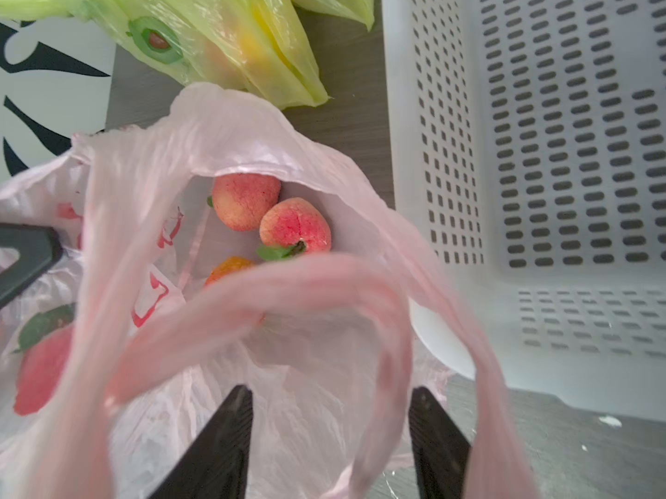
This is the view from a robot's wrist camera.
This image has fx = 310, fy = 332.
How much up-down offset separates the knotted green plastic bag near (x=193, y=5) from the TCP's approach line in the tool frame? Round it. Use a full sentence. Aligning the fingers with the knotted green plastic bag near (x=193, y=5), as seen in the wrist camera, takes a vertical move of 12 cm up.
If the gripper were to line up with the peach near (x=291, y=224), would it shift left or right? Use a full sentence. Horizontally, the peach near (x=291, y=224) is offset from the gripper to the left.
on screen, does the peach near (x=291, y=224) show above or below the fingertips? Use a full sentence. In the image, the peach near (x=291, y=224) is above the fingertips.
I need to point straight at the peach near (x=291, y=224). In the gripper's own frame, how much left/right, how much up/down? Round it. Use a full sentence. The in-plane displacement from the gripper axis to the peach near (x=291, y=224) amounts to 4 cm to the left and 3 cm down.
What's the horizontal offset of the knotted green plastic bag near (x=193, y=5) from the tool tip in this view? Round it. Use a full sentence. Compared with the fingertips, the knotted green plastic bag near (x=193, y=5) sits off to the side by 11 cm to the left.
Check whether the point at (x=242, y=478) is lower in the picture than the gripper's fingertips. Yes.
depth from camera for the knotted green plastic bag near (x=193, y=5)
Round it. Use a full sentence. The photo places the knotted green plastic bag near (x=193, y=5) at a depth of 24 cm.
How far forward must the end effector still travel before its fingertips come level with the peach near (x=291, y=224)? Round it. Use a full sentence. Projected onto the approach axis, the distance from the fingertips to the peach near (x=291, y=224) comes to 17 cm.
